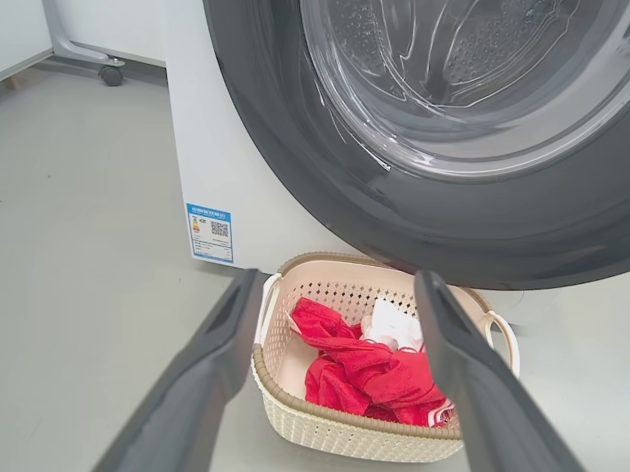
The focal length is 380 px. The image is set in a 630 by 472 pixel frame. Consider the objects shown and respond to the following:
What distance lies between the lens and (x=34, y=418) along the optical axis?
0.394 m

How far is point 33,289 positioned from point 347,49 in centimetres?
47.6

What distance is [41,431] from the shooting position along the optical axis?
38.7cm

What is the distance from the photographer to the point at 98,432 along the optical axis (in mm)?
400

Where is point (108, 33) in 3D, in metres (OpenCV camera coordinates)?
(-0.538, -0.529, 1.034)

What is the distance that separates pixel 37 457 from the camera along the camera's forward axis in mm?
371

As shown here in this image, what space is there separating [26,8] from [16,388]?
0.977 metres

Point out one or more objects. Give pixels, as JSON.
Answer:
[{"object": "washing machine door", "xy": [508, 210]}, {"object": "cream basket", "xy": [346, 428]}, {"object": "blue label", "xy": [209, 233]}]

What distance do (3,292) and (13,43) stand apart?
2.567 ft

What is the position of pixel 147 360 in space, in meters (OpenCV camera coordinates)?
(-0.198, 0.150, 0.468)

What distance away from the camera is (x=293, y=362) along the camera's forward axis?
0.490m

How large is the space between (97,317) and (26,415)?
0.411 feet

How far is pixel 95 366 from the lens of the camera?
17.58 inches

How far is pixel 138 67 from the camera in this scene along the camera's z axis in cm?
109.1

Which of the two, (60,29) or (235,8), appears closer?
(235,8)

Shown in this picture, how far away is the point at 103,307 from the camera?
49.9cm

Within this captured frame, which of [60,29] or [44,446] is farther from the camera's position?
[60,29]
